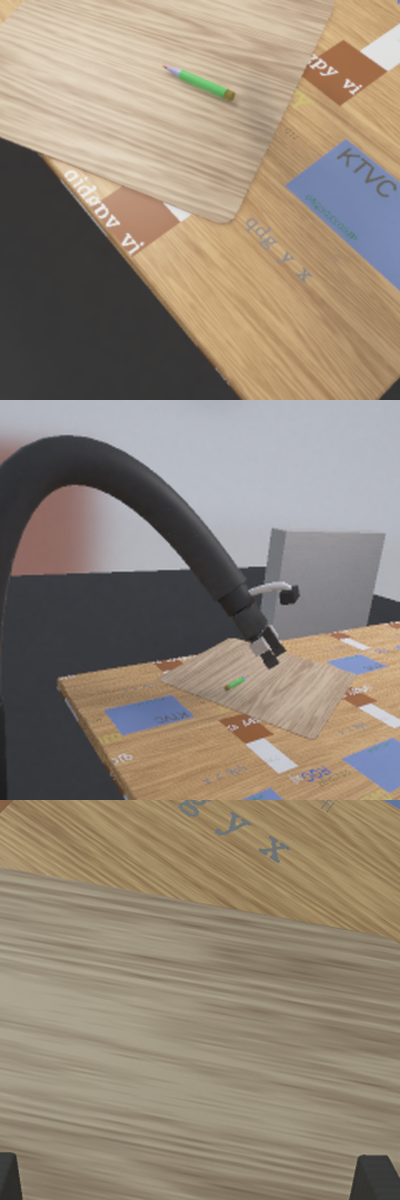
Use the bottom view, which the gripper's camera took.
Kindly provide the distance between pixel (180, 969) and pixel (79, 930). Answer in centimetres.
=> Somewhere around 4.5 centimetres.
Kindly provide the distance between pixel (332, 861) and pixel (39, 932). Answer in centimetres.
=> Somewhere around 13.0 centimetres.
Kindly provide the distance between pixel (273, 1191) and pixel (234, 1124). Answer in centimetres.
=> Somewhere around 2.7 centimetres.
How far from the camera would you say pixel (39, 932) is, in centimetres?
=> It's roughly 22.1 centimetres from the lens.
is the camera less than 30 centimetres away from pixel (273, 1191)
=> yes
